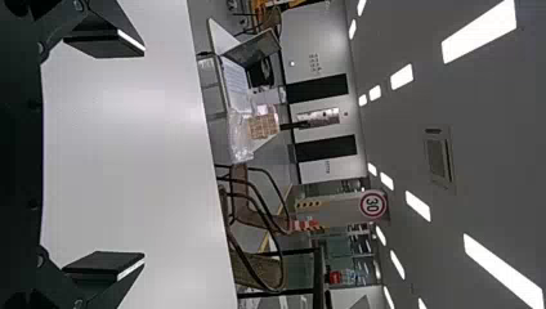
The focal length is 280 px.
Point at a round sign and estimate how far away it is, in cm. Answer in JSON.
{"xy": [374, 201], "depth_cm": 477.3}
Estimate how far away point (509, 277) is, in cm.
276.0
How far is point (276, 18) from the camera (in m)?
4.469
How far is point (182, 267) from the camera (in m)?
0.464
